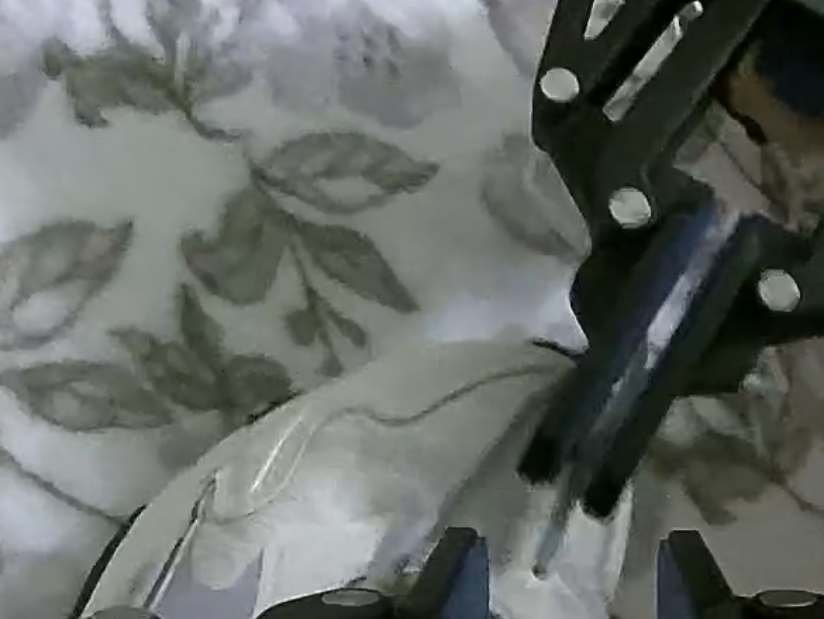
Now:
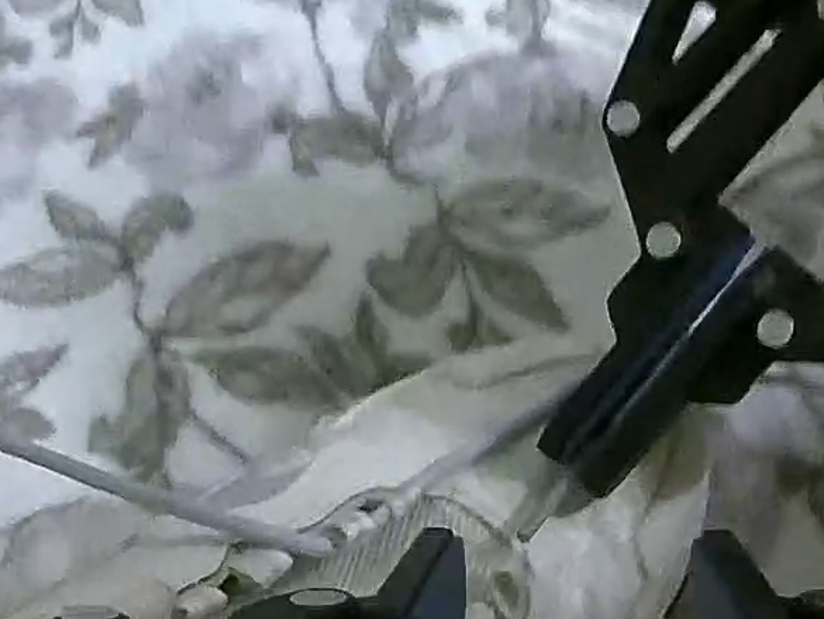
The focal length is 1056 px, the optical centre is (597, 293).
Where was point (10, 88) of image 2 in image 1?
out of view
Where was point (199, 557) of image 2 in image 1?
out of view
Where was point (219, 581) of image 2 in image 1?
out of view
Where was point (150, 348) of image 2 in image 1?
out of view
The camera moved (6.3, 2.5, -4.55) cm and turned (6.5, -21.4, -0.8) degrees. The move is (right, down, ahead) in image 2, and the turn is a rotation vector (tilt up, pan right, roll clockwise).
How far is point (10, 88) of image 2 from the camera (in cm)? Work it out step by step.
In image 1: out of view, so can't triangulate
Estimated depth ≈ 32.4 cm
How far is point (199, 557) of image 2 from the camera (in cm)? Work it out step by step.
In image 1: out of view, so can't triangulate
Estimated depth ≈ 16.5 cm
